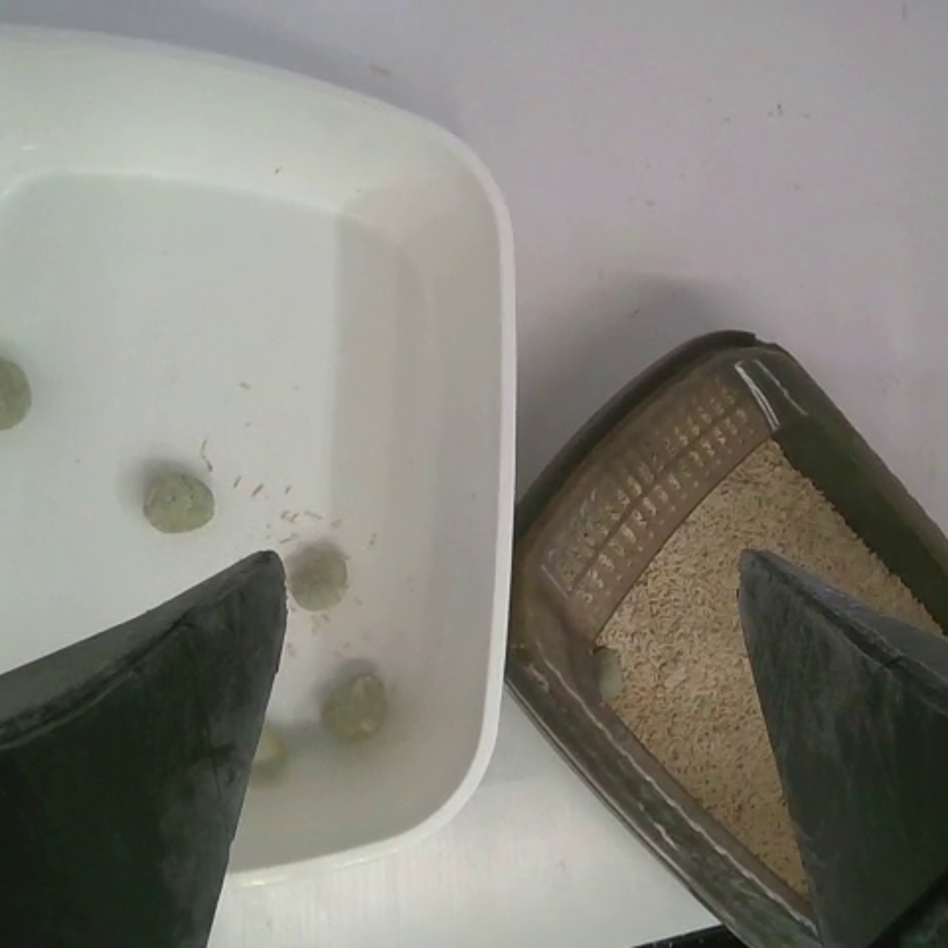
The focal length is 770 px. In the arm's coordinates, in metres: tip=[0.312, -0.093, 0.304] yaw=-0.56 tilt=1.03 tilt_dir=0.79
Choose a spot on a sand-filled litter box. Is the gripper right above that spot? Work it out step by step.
Sand-filled litter box: at (674, 445)
Where the gripper would land: (335, 567)
Offset right in the image: about 0.173 m
Offset up in the image: about 0.065 m
Image right, in the arm's axes = (cos(yaw), sin(yaw)) = (cos(-0.56), sin(-0.56)) = (0.847, -0.531)
Image up, in the arm's axes = (-sin(yaw), cos(yaw)) = (0.531, 0.847)
Move = offset right * image right + offset up * image up = 0.173 * (0.847, -0.531) + 0.065 * (0.531, 0.847) = (0.181, -0.037) m
Target = tip + move = (0.312, -0.093) + (0.181, -0.037) = (0.493, -0.130) m
Length of the move = sqrt(0.181^2 + (-0.037)^2) = 0.185 m
Lined up (within 0.02 m)? 0.185 >= 0.02, so no
